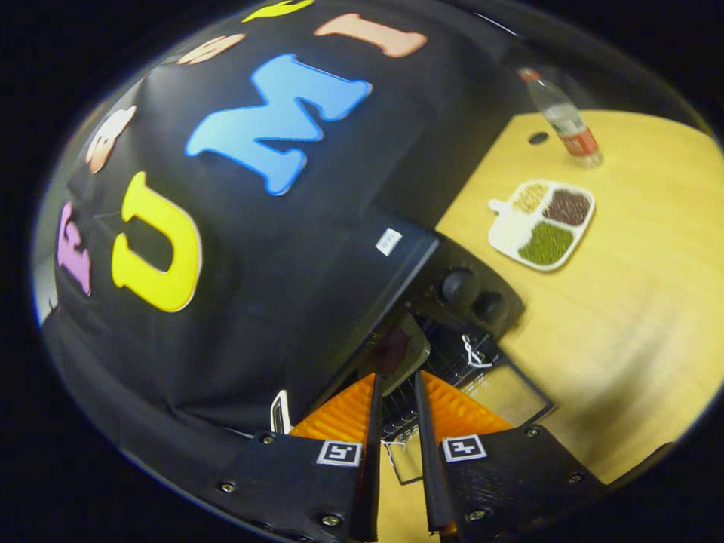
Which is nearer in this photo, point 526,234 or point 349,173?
point 526,234

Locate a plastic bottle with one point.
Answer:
[563, 119]

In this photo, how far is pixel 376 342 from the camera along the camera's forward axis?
0.740 feet

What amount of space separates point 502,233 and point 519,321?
170 millimetres

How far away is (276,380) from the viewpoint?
1.838 feet

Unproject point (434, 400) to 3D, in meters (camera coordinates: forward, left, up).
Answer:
(0.099, -0.034, -0.072)

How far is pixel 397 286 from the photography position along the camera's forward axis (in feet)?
0.683

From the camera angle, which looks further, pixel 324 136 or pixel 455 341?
pixel 324 136

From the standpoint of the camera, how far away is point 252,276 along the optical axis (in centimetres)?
48.9

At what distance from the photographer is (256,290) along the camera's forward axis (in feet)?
1.646

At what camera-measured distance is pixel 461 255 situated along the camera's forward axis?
8.06 inches

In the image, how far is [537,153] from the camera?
34.4cm

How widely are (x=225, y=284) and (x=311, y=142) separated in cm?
38.0

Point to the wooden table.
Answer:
(644, 301)

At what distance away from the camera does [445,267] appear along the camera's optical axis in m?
0.203

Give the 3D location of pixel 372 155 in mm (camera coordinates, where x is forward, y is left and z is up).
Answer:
(442, -16, 269)

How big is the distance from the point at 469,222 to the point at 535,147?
0.866 feet

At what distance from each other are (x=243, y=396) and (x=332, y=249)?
529mm

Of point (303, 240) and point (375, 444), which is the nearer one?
point (375, 444)
